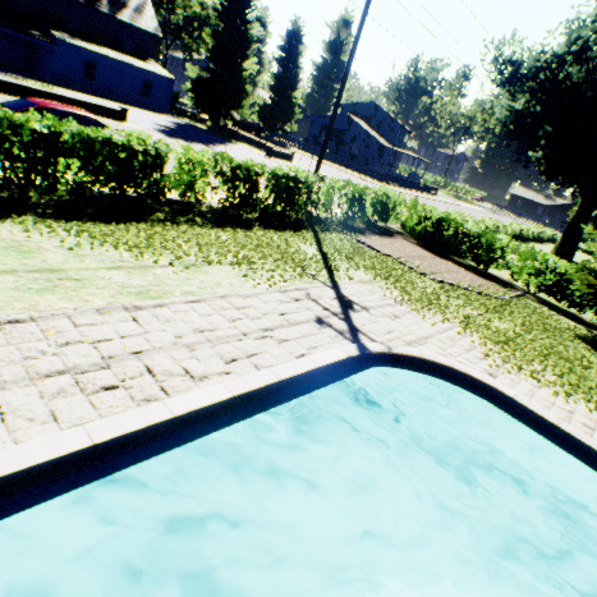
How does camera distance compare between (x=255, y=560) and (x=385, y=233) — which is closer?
(x=255, y=560)

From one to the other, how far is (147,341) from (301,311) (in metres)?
3.27

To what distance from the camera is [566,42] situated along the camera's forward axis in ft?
75.3

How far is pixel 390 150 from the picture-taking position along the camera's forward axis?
63.2 metres

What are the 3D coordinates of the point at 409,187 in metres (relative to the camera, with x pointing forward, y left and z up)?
(52.05, -14.78, 14.69)

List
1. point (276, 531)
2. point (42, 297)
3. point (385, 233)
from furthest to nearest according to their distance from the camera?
1. point (385, 233)
2. point (276, 531)
3. point (42, 297)

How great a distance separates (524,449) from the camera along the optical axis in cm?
757

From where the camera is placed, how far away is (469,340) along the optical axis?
969 cm

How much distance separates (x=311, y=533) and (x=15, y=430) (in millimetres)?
5230

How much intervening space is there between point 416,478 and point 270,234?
7933mm

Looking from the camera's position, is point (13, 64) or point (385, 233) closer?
point (385, 233)

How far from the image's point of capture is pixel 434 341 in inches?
354

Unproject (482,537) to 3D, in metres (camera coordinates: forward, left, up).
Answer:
(8.13, -3.75, -4.81)

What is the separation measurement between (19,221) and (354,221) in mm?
13802

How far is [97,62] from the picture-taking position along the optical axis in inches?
1435

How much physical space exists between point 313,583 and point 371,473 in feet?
9.56

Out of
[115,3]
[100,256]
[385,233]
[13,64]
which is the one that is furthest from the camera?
[115,3]

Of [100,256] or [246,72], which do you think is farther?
[246,72]

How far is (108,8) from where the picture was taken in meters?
39.4

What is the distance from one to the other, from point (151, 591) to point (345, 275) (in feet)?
26.0

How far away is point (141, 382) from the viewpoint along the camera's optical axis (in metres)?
5.27

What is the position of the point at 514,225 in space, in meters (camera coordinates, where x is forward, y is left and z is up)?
(35.90, -20.11, 6.79)

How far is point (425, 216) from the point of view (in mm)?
19524
